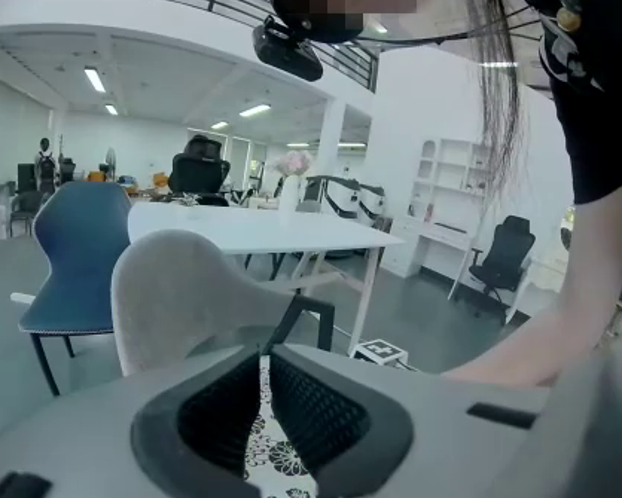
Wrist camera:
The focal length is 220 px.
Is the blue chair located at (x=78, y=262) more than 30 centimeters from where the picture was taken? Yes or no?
yes
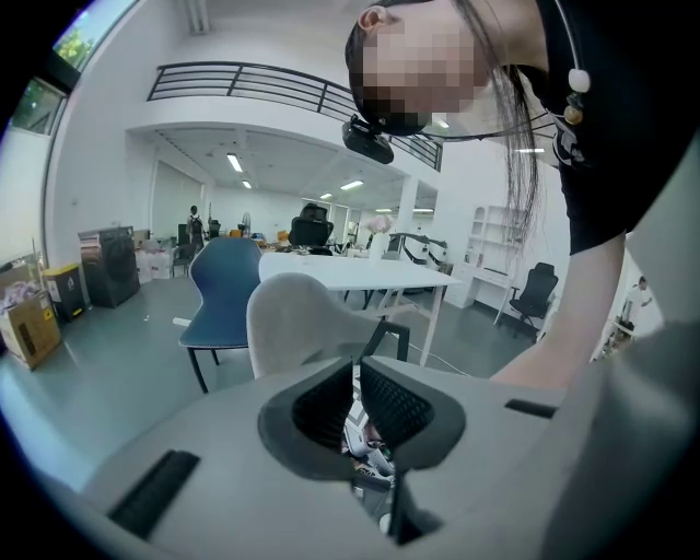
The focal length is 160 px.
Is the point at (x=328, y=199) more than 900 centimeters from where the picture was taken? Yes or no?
no
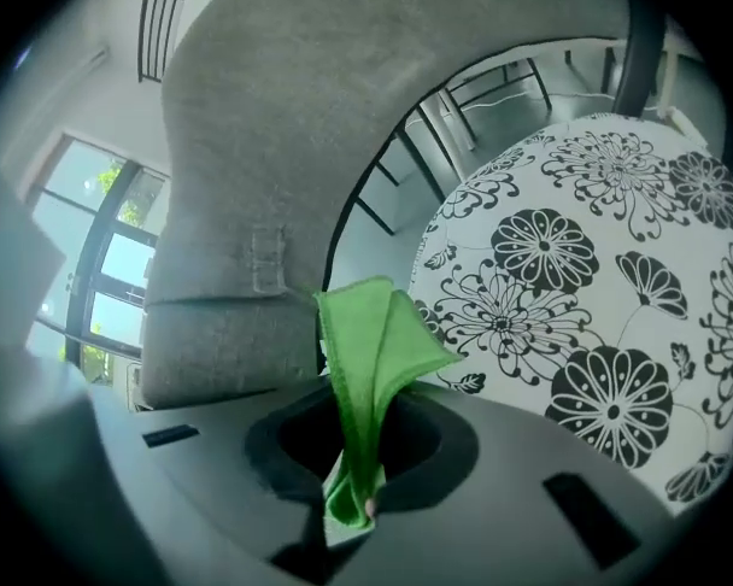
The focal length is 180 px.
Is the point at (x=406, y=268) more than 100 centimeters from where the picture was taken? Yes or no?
no
